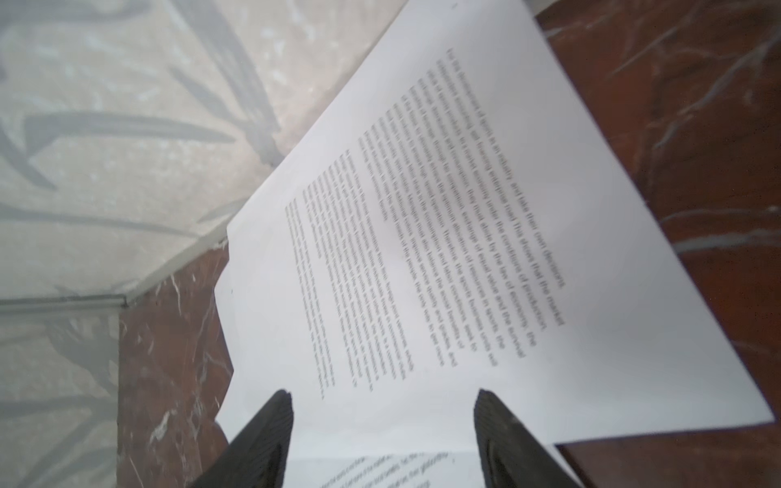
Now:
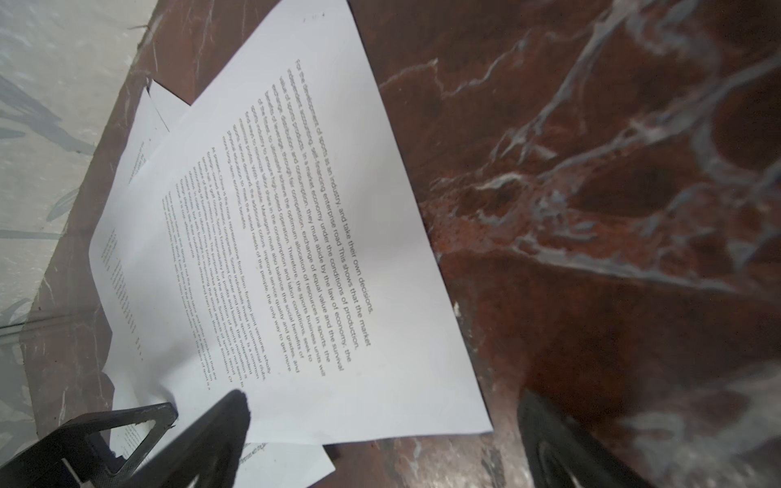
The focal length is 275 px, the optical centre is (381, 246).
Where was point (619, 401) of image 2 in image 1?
moved
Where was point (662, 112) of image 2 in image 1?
out of view
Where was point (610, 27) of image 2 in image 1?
out of view
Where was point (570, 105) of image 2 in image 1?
out of view
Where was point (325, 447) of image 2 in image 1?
out of view
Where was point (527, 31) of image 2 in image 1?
out of view
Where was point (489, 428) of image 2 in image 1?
moved
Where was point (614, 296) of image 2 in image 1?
out of view
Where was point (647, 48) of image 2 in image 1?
out of view
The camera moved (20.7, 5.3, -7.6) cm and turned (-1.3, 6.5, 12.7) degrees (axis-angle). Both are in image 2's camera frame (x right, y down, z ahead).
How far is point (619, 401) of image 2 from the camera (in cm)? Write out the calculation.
Same point in image 1: it moved, so can't triangulate
Depth ≈ 8.5 cm
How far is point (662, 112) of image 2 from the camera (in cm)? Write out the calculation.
Same point in image 1: out of view, so can't triangulate
Depth ≈ 7.7 cm
